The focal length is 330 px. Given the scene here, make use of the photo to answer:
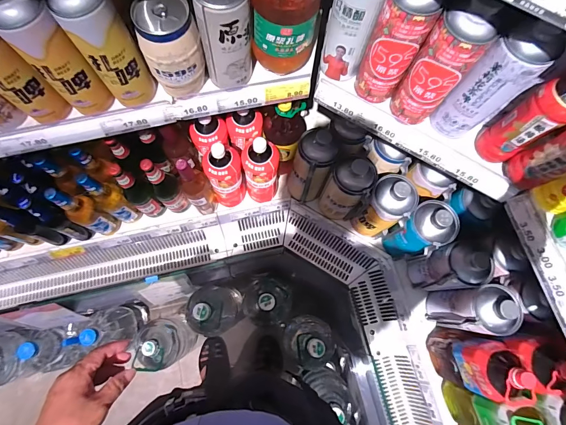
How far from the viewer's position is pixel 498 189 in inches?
24.99

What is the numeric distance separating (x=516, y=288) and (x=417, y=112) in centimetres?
47.6

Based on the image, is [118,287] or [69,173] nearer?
[69,173]

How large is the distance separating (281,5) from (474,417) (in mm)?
944

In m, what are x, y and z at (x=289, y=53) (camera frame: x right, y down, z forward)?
(0.010, -0.278, 0.569)

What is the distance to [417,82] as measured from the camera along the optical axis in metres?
0.538

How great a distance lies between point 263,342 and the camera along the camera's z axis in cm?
125.0

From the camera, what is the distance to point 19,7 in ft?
1.315

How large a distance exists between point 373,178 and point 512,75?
368 millimetres

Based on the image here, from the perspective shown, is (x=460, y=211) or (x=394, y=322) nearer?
(x=460, y=211)

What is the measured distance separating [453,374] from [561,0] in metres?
0.783

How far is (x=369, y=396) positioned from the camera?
0.944 m

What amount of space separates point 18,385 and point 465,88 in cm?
157.5

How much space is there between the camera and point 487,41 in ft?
1.474

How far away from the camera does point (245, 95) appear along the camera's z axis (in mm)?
636

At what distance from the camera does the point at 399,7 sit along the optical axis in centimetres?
44.8

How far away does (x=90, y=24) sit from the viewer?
43.0 centimetres

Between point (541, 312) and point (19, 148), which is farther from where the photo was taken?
point (541, 312)

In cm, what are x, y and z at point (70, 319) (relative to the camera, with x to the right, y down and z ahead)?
(-65.8, 32.9, 98.8)

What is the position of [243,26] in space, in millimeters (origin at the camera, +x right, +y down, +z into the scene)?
(-62, -286, 497)

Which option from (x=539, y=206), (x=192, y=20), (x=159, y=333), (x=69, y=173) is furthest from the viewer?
(x=159, y=333)

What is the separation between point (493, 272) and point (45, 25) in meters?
0.967

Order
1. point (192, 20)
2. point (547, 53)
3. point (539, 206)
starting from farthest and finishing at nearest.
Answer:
point (539, 206) > point (192, 20) > point (547, 53)
